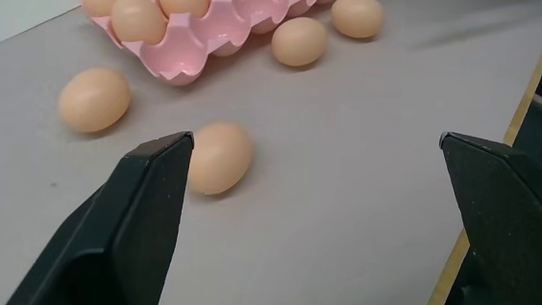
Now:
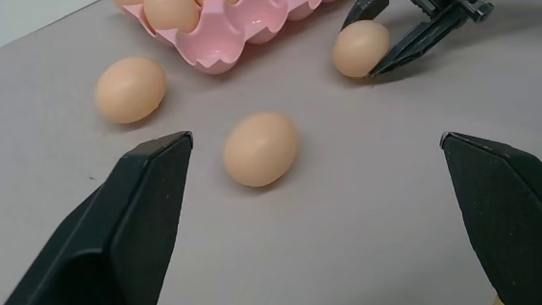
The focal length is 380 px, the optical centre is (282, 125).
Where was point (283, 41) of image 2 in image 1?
[246, 55]
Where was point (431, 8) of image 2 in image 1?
moved
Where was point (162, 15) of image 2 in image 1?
[129, 28]
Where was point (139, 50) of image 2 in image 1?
[108, 60]
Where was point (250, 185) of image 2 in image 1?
[205, 192]
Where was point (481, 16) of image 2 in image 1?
moved
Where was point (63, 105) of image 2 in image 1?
[29, 113]
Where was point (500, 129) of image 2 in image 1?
hidden
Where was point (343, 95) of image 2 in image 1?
[301, 108]
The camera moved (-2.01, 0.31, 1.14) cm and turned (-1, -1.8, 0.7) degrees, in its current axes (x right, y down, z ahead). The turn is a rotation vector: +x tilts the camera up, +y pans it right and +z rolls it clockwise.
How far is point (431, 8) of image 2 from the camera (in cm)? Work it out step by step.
Match in image 1: it moved, so can't triangulate
Depth ≈ 27.8 cm
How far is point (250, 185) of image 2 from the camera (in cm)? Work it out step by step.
Match in image 1: (205, 192)
Lens distortion: small
Without the rotation = (205, 192) rotated by (1, 1.8, -0.7) degrees = (218, 186)
Disparity in x = 218 − 250 = -32 px
Pixels from centre = 218 − 282 = -64 px
Depth = (focal length × move right − pixels from centre × move ahead) ÷ disparity = (380 × (-2.01) − (-64) × 1.14) ÷ (-32) = (-763.8 − (-72.96)) ÷ (-32) = -690.84 ÷ (-32) = 21.6 cm
